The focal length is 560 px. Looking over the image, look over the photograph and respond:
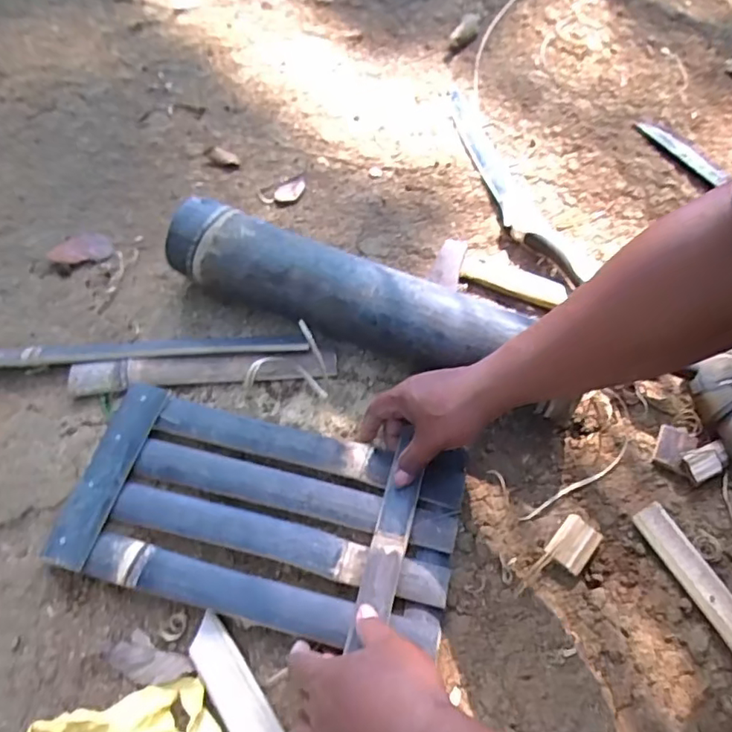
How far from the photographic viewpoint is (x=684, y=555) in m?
0.52

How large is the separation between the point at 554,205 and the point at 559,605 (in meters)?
0.54

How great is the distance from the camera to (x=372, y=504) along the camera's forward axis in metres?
0.53

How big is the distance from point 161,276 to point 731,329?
0.60 meters

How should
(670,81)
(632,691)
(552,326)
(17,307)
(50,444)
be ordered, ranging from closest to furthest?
(552,326) < (632,691) < (50,444) < (17,307) < (670,81)

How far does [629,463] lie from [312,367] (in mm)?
355

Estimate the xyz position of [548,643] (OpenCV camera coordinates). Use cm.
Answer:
(16.2, 24.5, 48.9)

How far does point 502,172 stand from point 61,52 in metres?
0.79

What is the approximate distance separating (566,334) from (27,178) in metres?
0.75

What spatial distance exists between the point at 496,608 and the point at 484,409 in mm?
187

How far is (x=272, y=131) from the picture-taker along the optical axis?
86.3 centimetres

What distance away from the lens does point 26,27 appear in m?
1.00

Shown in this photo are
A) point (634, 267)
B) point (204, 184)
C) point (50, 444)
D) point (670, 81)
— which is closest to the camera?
point (634, 267)

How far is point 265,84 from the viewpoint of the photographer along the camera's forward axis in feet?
3.10

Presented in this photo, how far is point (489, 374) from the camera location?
461mm

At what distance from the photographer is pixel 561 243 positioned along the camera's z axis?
0.74 m

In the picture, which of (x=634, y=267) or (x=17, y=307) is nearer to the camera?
(x=634, y=267)

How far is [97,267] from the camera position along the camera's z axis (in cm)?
69.4

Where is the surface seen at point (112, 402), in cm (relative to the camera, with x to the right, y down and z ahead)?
(-26.2, 3.7, 59.1)

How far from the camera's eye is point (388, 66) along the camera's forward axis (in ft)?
3.25

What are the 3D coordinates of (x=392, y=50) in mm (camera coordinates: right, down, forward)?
(50, -581, 1027)

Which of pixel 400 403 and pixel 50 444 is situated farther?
pixel 50 444

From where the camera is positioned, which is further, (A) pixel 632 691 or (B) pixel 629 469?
(B) pixel 629 469
